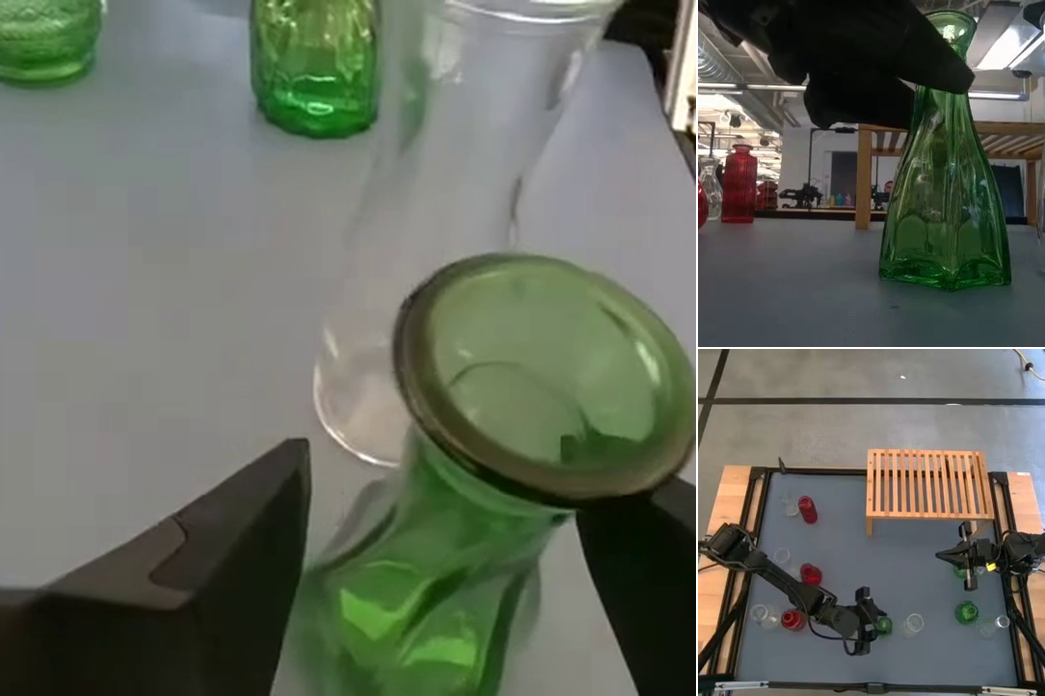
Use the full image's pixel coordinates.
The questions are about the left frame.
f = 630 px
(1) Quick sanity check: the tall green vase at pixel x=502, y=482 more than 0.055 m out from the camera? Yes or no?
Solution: Yes.
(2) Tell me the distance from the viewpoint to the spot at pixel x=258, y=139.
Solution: About 0.31 m.
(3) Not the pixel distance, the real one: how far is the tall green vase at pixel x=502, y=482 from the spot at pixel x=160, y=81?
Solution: About 0.33 m.
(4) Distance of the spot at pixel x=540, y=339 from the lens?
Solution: About 0.08 m.
